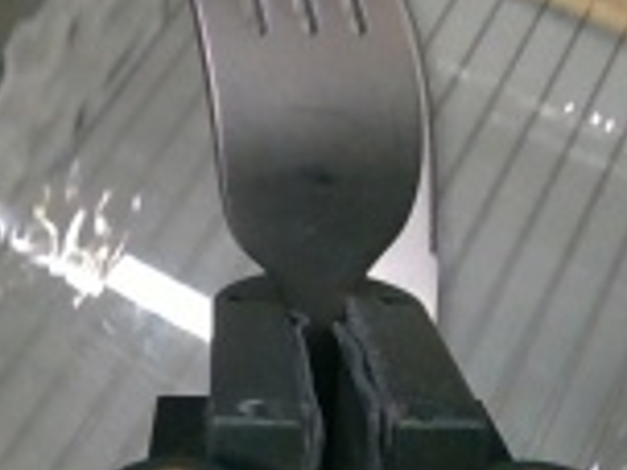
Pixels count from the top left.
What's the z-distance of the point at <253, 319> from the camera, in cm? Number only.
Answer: 9.7
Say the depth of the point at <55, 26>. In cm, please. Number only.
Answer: 17.7
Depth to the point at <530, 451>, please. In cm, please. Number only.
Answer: 18.5
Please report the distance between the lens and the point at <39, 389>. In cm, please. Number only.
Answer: 18.1
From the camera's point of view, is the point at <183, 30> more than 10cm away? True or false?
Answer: true
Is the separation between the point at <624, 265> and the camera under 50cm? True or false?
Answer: true
